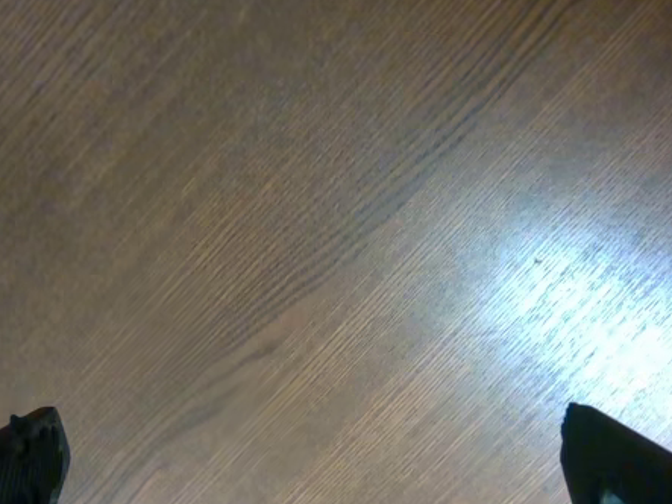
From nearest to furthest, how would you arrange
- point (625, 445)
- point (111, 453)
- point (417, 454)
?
point (625, 445) < point (111, 453) < point (417, 454)

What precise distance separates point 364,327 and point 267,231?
0.259ft

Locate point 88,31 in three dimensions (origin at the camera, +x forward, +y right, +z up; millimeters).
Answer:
(245, -128, 114)

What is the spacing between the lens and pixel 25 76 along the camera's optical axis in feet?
0.797

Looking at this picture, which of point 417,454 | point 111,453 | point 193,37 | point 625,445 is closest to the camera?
point 625,445

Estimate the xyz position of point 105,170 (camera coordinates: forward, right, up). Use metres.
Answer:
(0.255, -0.124, 0.043)

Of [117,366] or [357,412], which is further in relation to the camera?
[357,412]

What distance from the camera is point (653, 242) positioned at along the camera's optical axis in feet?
1.007

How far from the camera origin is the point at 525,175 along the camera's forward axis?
0.950 ft

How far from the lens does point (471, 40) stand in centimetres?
27.5

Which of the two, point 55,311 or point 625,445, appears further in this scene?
point 55,311

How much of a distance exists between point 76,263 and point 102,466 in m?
0.120

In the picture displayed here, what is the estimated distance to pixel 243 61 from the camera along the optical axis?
25.8 cm

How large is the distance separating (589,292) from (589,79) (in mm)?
123

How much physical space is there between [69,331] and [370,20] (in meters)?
0.237

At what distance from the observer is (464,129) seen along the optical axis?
0.921 feet

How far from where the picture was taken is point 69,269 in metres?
0.259

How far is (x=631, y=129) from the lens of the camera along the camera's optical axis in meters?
0.295

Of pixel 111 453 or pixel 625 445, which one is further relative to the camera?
pixel 111 453

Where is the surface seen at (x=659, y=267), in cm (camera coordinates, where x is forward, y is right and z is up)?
(31.0, 19.5, -1.0)

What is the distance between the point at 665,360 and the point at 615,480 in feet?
0.947

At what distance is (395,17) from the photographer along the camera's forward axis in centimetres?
26.7

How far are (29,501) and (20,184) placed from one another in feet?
0.720
